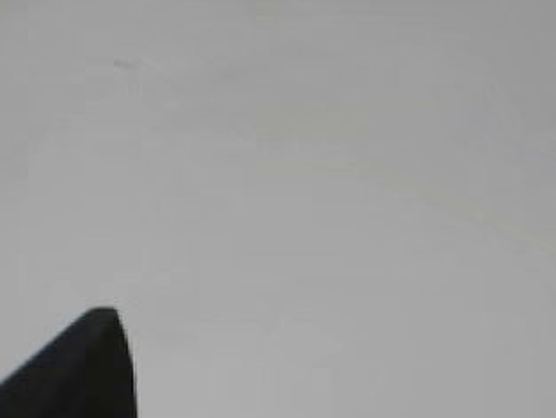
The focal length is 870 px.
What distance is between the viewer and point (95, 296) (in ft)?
1.269

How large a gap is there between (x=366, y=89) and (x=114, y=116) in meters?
0.127

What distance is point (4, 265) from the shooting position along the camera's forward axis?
401 mm

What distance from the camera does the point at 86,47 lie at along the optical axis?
0.477 metres

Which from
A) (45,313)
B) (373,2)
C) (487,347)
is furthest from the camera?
(373,2)

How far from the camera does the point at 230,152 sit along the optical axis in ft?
1.394

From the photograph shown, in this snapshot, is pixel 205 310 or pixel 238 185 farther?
pixel 238 185

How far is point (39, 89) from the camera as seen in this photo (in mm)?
462

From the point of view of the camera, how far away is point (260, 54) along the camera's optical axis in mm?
460

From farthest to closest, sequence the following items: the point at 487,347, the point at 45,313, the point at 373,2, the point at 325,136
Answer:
the point at 373,2 > the point at 325,136 > the point at 45,313 > the point at 487,347

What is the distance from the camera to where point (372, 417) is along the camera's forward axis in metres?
0.340

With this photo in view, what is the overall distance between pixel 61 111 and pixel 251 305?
0.152 meters

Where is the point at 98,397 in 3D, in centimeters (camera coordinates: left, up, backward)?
(2.1, -2.2, -10.7)

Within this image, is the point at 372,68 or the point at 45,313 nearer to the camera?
the point at 45,313

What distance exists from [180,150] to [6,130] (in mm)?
88

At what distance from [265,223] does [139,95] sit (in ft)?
0.346

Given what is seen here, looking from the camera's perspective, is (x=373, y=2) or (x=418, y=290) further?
(x=373, y=2)

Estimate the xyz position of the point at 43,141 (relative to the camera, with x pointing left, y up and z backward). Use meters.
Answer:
(0.113, 0.033, -0.441)

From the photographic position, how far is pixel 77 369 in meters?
0.102

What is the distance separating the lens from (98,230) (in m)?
0.406

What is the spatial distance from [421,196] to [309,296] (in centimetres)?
7.2

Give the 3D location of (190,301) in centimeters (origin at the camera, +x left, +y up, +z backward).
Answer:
(3.7, -3.9, -38.0)

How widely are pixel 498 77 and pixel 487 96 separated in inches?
0.59
